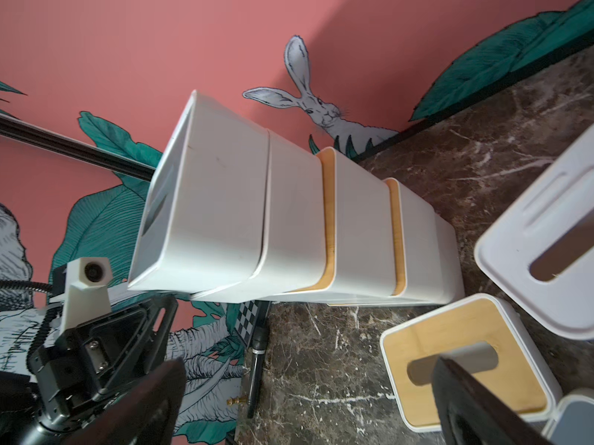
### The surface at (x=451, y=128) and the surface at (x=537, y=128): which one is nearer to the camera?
The surface at (x=537, y=128).

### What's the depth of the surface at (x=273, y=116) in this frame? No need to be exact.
55 cm.

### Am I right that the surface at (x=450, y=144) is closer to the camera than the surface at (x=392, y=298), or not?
No.

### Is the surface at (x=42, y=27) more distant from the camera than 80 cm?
No.

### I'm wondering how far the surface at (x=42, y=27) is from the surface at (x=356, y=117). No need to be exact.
55 cm.

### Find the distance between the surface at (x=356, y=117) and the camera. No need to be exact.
53 cm.

